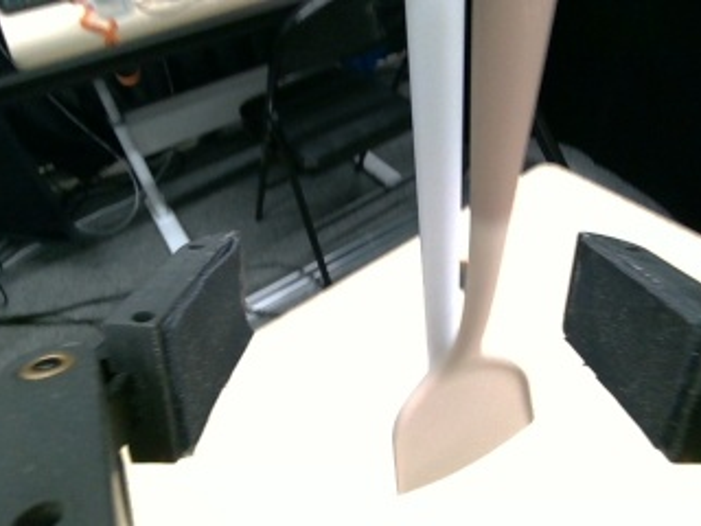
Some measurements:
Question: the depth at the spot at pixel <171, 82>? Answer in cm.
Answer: About 159.5 centimetres.

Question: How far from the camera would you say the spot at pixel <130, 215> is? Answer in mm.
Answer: About 1756 millimetres.

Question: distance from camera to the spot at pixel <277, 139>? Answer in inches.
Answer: About 46.5 inches.

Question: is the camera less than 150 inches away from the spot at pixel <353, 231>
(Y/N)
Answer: Y.

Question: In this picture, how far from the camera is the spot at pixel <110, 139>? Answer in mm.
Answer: About 1700 millimetres.

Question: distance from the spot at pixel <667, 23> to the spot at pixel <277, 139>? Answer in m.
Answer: About 1.018 metres.

